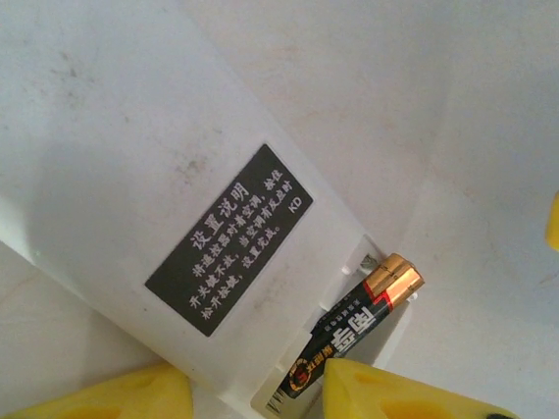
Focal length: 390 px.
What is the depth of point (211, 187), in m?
0.074
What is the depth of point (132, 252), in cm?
6.8
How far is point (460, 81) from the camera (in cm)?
13.4
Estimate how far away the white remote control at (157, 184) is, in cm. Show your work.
Actual size ≈ 5.1 cm
Endpoints: (77, 296), (235, 78)
Apparent size = √((235 - 77)² + (296 - 78)²) = 269 px
Distance from the camera = focal length × actual size / apparent size = 390 × 5.1 / 269 = 7.4 cm
